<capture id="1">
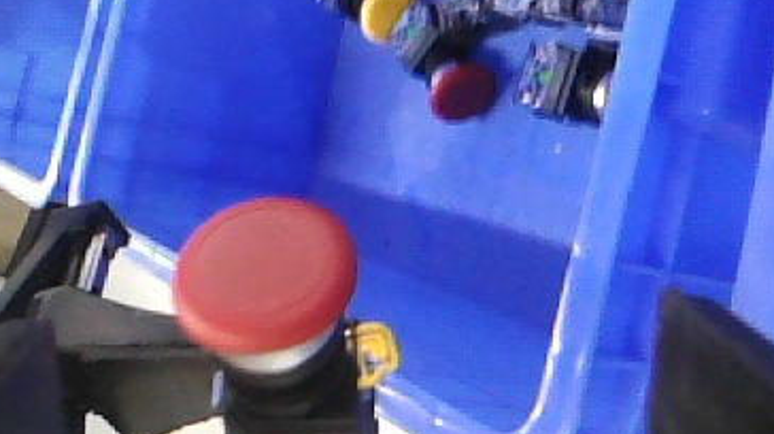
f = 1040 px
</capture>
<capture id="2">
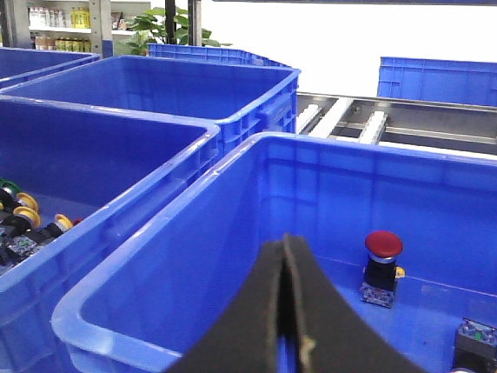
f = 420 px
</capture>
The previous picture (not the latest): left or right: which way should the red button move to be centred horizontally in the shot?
right
